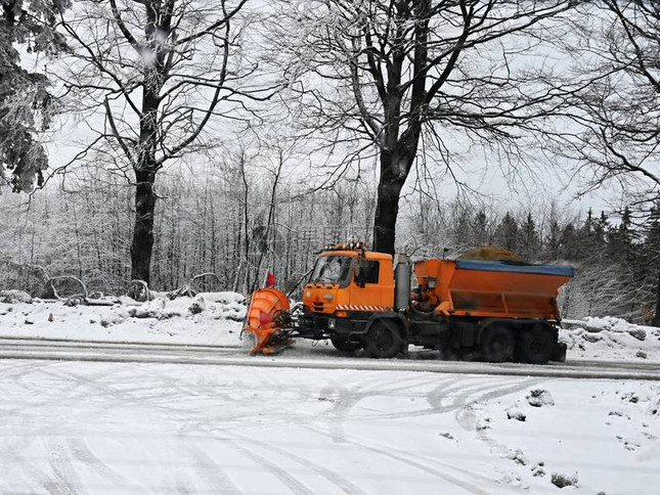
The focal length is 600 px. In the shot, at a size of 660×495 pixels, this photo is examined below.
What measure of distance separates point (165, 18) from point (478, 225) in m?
11.8

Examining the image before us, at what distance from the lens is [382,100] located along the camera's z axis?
674 inches

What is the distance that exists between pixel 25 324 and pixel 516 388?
11601 mm

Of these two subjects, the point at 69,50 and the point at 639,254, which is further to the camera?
the point at 639,254

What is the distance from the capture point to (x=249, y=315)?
12.6 m

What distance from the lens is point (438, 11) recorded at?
1441 centimetres

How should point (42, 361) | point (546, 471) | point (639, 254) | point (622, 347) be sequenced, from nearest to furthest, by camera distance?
point (546, 471), point (42, 361), point (622, 347), point (639, 254)

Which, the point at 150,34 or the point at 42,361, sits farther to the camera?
the point at 150,34

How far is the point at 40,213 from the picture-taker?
4471 cm

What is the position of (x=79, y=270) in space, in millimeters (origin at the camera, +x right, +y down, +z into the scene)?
(-20390, 1871, 47711)

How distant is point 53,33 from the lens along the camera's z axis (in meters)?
18.7

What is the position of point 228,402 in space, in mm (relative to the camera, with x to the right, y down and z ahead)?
(-1285, 1963, 7498)

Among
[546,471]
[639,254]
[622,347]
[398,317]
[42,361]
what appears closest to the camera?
[546,471]

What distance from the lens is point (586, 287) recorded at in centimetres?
5108

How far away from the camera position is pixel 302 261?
54.1 metres

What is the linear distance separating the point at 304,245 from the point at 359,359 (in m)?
42.5

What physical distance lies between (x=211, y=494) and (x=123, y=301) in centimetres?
1353

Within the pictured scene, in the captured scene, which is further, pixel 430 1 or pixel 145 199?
pixel 145 199

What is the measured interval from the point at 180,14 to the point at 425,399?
614 inches

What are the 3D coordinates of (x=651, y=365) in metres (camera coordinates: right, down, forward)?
(7.43, 2.74, 14.06)

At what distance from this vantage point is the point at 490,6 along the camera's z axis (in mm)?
14490

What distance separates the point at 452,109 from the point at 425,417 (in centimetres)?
1135

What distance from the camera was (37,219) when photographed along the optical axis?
43.9 meters
